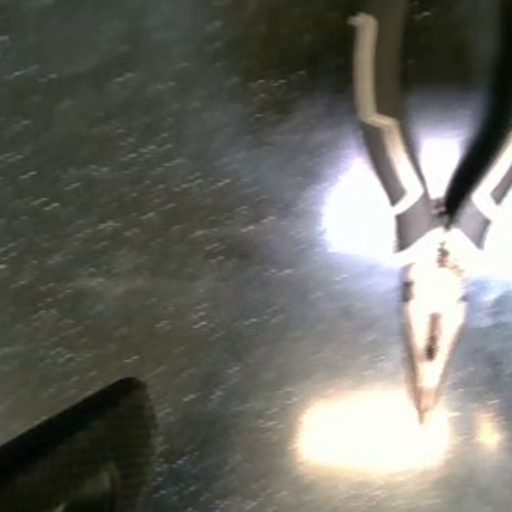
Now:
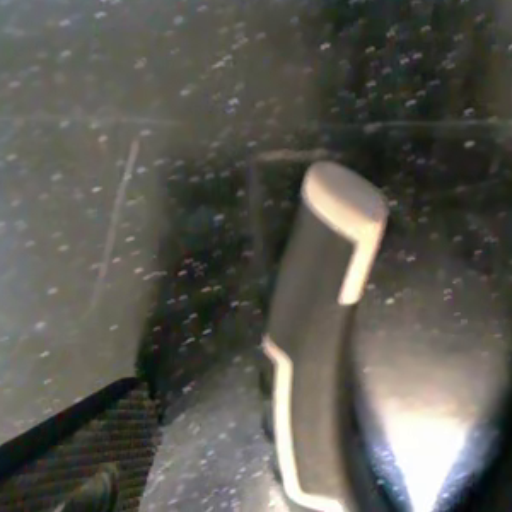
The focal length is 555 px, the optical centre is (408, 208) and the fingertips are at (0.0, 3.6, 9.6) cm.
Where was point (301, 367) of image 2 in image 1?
[381, 23]
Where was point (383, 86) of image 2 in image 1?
out of view
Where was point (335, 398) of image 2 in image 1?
[396, 51]
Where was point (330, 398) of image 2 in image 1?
[394, 50]
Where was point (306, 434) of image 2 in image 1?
[380, 72]
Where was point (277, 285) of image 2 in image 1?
out of view
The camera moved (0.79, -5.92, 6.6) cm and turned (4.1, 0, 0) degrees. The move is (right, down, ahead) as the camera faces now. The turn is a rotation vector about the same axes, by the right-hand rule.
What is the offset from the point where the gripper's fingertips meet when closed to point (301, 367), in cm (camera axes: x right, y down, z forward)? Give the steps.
In image 1: (381, 23)
Lens distortion: small
With the camera's turn undone = (381, 23) rotated by (-4.1, 0, 0) degrees = (382, 66)
Parallax in y = 66 − 367 = -301 px
Pixels from centre = 66 − 208 = -142 px
Depth = (focal length × move down − pixels from centre × move ahead) ÷ parallax = (555 × (-5.92) − (-142) × 6.6) ÷ (-301) = (-3285.6 − (-937.2)) ÷ (-301) = -2348.4 ÷ (-301) = 7.8 cm
Right of the camera = (x − centre x) × depth ÷ focal length = (301 − 408) × 7.8 ÷ 555 = -1.5 cm
Down from the camera = (y − centre y) × depth ÷ focal length = (367 − 208) × 7.8 ÷ 555 = 2.2 cm
From the fingertips = (right, down, depth) − fingertips = (-1.5, 2.2, 7.8) − (0.0, 3.6, 9.6) = (-1.5, -1.4, -1.8) cm
Is that point where the fingertips would close? no
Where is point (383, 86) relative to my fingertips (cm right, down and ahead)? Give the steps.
In image 1: out of view, so can't triangulate
Estimated depth ≈ 8.2 cm
Right of the camera = (x − centre x) × depth ÷ focal length = (383 − 408) × 8.2 ÷ 555 = -0.4 cm
Down from the camera = (y − centre y) × depth ÷ focal length = (86 − 208) × 8.2 ÷ 555 = -1.8 cm
From the fingertips = (right, down, depth) − fingertips = (-0.4, -1.8, 8.2) − (0.0, 3.6, 9.6) = (-0.4, -5.4, -1.4) cm
Is that point where the fingertips would close? no
